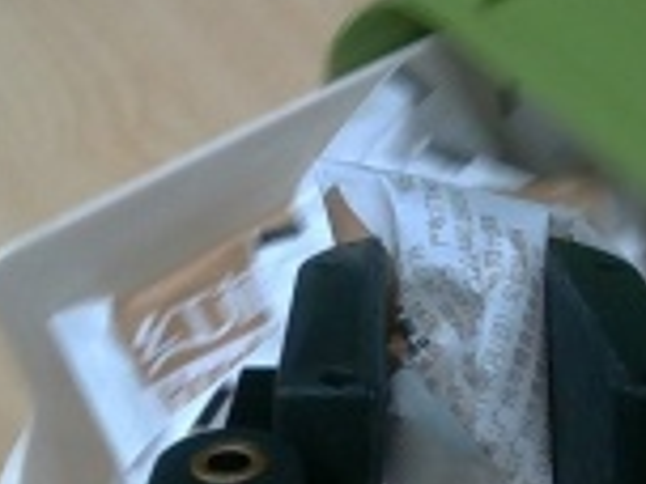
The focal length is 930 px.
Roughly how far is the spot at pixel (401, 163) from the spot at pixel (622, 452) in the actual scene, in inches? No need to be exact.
5 in
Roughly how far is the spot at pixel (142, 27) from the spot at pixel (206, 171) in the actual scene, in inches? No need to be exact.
9 in
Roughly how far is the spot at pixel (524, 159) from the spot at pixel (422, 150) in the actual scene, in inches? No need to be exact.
1 in
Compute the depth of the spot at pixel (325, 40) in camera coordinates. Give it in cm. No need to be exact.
38 cm
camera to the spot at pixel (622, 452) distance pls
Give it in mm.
73 mm
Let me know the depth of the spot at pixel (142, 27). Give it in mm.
400 mm
